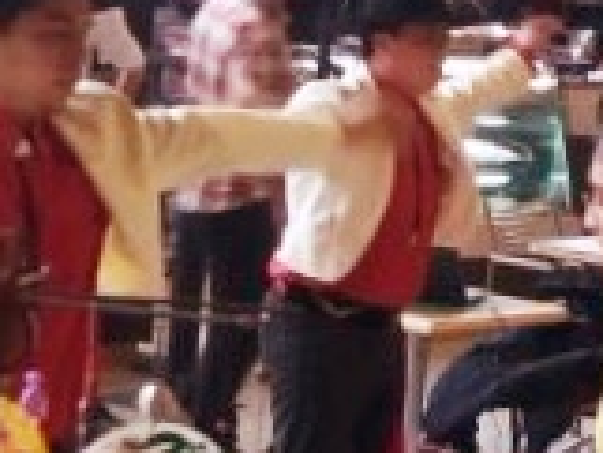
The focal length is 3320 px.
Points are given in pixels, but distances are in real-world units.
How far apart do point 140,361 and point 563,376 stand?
10.2 feet

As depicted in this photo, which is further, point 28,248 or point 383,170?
point 383,170

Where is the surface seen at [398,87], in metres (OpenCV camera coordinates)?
(0.18, -0.26, 6.20)

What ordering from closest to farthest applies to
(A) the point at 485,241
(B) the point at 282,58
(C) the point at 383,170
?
(C) the point at 383,170 → (B) the point at 282,58 → (A) the point at 485,241

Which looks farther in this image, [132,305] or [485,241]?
[485,241]

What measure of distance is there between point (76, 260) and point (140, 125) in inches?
9.8

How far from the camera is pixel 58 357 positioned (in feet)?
15.1

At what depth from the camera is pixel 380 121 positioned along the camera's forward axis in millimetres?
5984

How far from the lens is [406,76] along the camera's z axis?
20.3 feet

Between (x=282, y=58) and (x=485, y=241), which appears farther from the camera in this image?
(x=485, y=241)

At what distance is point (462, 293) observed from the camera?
28.5ft

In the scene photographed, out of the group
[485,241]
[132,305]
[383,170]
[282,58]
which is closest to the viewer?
[132,305]

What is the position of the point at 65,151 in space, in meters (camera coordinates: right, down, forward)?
(-0.33, -0.10, 4.62)

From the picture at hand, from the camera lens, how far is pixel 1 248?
13.1ft

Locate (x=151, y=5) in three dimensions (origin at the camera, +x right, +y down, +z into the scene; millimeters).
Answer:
(-553, -816, 12288)

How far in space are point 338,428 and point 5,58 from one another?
1.87 metres

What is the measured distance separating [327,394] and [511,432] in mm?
3872

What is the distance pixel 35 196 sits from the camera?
15.1 feet

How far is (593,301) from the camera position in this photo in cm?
960

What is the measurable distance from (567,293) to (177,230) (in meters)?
1.17

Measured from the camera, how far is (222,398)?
29.8 feet

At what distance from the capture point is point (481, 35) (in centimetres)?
1287

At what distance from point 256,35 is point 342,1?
0.23 meters
